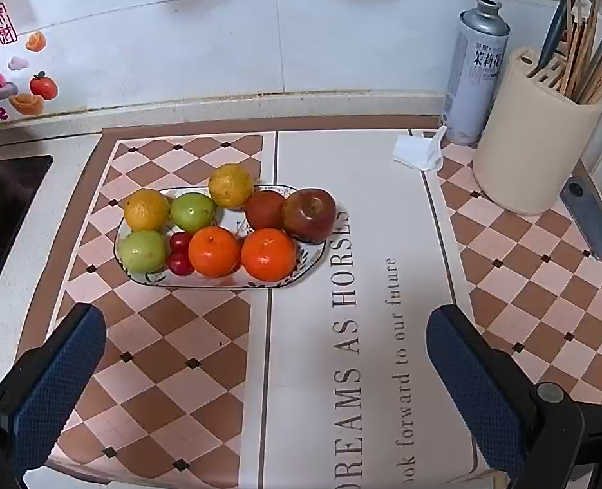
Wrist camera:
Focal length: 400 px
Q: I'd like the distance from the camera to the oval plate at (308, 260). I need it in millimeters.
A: 485 mm
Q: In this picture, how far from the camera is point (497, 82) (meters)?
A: 0.528 m
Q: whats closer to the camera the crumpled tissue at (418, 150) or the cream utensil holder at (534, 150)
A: the cream utensil holder
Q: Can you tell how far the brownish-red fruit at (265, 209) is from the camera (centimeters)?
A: 48.6 cm
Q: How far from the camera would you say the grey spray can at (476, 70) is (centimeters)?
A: 50.3 cm
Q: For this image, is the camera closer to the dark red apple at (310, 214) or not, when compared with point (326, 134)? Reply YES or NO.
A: YES
